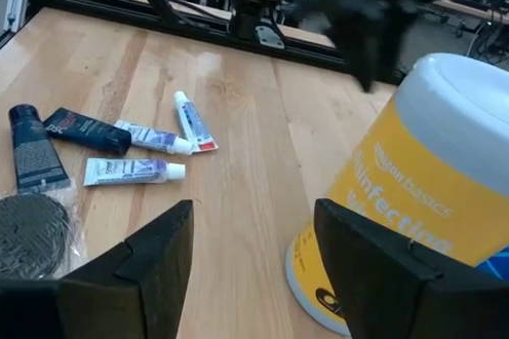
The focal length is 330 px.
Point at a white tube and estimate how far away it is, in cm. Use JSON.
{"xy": [107, 171], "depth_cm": 33.7}
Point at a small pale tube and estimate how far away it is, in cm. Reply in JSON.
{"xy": [152, 139], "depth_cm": 37.9}
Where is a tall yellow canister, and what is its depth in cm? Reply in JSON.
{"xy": [441, 176], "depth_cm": 17.3}
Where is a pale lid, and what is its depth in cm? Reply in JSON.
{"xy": [174, 168], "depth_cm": 35.2}
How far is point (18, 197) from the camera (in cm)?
29.4
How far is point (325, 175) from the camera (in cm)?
43.4
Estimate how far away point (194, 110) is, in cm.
43.8
